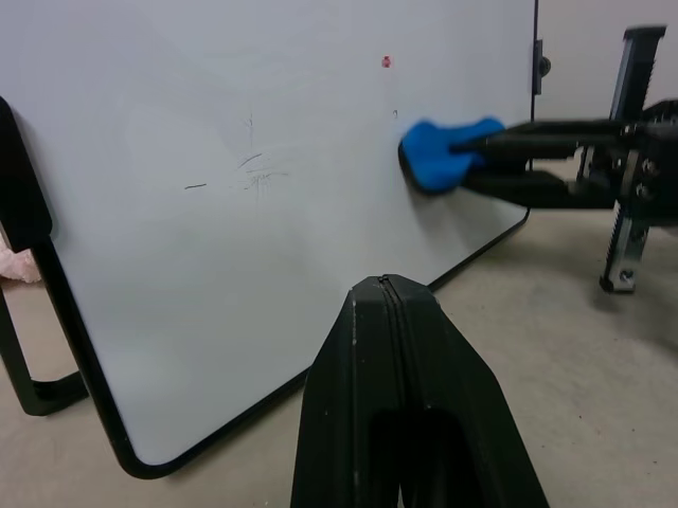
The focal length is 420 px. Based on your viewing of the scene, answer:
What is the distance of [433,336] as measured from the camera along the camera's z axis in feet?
0.23

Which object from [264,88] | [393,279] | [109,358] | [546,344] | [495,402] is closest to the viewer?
[495,402]

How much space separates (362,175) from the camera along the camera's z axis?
0.575 feet

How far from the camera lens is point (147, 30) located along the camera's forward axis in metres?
0.11

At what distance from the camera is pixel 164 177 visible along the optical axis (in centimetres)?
11.9

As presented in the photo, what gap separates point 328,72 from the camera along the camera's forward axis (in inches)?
6.14

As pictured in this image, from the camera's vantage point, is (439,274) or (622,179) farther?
(439,274)

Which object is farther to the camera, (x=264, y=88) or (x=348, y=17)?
(x=348, y=17)

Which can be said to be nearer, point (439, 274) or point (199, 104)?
point (199, 104)

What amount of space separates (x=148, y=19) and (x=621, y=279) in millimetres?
224

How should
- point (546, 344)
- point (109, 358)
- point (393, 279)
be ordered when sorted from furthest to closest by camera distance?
point (546, 344)
point (109, 358)
point (393, 279)

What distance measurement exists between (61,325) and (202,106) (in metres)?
0.07

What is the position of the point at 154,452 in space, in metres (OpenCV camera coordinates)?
(-0.057, 0.061, 0.128)

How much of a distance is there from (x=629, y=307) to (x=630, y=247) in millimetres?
34

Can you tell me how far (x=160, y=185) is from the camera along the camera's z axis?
0.12 meters

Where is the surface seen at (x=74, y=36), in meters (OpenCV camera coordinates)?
(-0.065, -0.054, 0.102)

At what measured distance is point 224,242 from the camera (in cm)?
13.4

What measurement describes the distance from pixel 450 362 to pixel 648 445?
0.13 meters

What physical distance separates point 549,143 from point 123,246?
0.18m

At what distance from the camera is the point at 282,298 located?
15.3 cm

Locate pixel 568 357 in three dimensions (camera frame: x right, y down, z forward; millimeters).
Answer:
(99, 44, 180)

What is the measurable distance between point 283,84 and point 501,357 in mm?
143

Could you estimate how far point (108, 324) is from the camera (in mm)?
114
